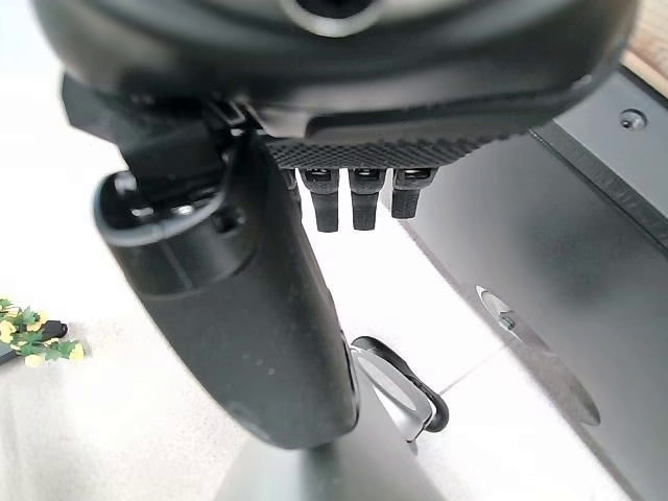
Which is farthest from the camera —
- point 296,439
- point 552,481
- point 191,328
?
point 552,481

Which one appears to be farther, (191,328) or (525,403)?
(525,403)

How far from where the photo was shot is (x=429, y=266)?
1.987 feet

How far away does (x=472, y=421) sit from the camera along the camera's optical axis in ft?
1.738

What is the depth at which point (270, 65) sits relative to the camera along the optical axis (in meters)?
0.047

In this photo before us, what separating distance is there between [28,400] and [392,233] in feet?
2.667

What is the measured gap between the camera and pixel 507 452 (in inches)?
20.17

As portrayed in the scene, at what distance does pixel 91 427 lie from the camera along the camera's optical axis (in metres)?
0.603

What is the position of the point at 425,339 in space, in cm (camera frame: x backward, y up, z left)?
(-57.4, -14.6, -16.9)

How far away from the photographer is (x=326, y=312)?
0.279ft

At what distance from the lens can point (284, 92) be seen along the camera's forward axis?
0.051 metres

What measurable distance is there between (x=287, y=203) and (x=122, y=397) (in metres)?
0.724

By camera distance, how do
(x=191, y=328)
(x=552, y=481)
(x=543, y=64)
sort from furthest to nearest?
(x=552, y=481), (x=191, y=328), (x=543, y=64)

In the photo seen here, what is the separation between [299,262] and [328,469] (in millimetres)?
77

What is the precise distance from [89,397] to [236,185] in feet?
2.546

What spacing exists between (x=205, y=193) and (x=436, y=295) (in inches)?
22.73

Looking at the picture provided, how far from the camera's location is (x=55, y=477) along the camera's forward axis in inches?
23.26

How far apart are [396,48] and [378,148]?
34 mm

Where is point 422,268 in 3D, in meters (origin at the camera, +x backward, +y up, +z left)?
(-0.605, -0.017, -0.172)

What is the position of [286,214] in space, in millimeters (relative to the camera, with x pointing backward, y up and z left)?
(-70, 10, 10)

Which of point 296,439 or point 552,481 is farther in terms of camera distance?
point 552,481

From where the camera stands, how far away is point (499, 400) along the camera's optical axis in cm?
53.2

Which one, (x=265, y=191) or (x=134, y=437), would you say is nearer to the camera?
(x=265, y=191)
